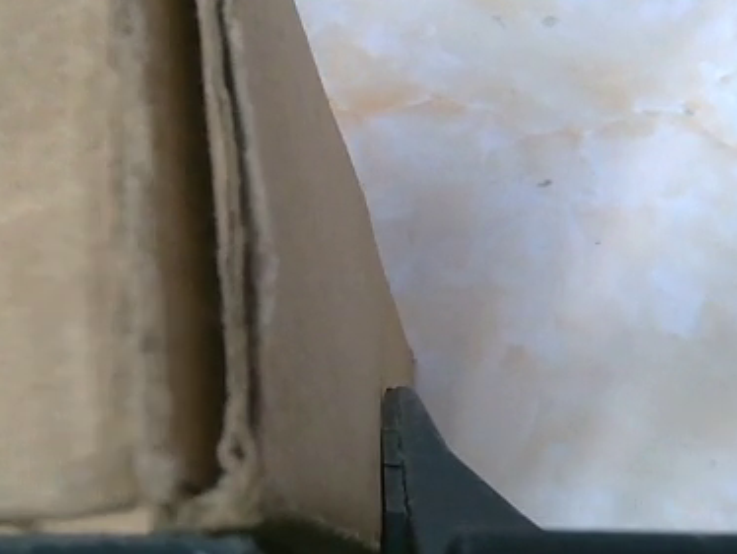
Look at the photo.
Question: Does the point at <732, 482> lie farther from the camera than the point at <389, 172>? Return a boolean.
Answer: False

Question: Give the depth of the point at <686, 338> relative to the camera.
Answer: About 20.9 centimetres.

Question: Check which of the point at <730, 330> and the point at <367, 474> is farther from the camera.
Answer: The point at <730, 330>.

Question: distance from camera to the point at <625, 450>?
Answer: About 20.5 centimetres.

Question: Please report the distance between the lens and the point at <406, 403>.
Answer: About 13.3 centimetres.

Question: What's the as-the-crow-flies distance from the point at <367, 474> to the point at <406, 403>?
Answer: About 3.7 centimetres.

